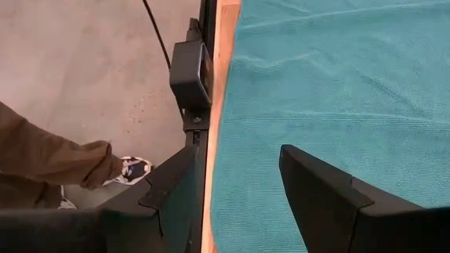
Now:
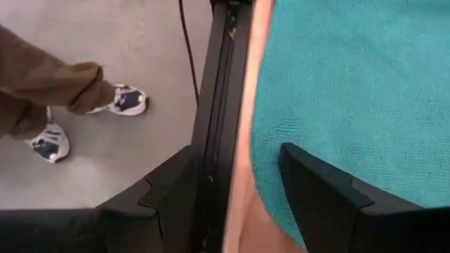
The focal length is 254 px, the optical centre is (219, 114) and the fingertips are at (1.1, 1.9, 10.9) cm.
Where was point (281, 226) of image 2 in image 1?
out of view
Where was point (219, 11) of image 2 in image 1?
[189, 135]
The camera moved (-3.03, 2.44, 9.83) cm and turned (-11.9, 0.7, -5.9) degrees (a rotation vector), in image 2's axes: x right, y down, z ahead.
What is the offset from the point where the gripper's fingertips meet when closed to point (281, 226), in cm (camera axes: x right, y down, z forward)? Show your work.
In image 1: out of view, so can't triangulate
Depth ≈ 10.1 cm
Right of the camera = (x - centre x) * depth / focal length = (281 - 219) * 10.1 / 254 = 2.5 cm
Down from the camera = (y - centre y) * depth / focal length = (226 - 114) * 10.1 / 254 = 4.5 cm
Offset = (right, down, depth) - fingertips = (2.5, 4.5, 10.1) - (1.1, 1.9, 10.9) = (1.4, 2.6, -0.8) cm
Would closing now pinch that exact spot? no
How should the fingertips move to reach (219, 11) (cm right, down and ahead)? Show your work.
In image 1: (189, 135)
Lens distortion: small
Corrected for the turn = (189, 135) rotated by (11.9, -0.7, 5.9) degrees = (186, 79)
Parallax in y = 79 - 11 = 68 px
Pixels from centre = 79 - 114 = -35 px
Depth = (focal length * move down - pixels from centre * move ahead) / parallax = (254 * 2.44 - (-35) * 9.83) / 68 = (619.76 - (-344.05)) / 68 = 963.81 / 68 = 14.2 cm
Right of the camera = (x - centre x) * depth / focal length = (219 - 219) * 14.2 / 254 = 0.0 cm
Down from the camera = (y - centre y) * depth / focal length = (11 - 114) * 14.2 / 254 = -5.8 cm
Offset = (right, down, depth) - fingertips = (0.0, -5.8, 14.2) - (1.1, 1.9, 10.9) = (-1.1, -7.7, 3.3) cm
Would closing now pinch that exact spot? no
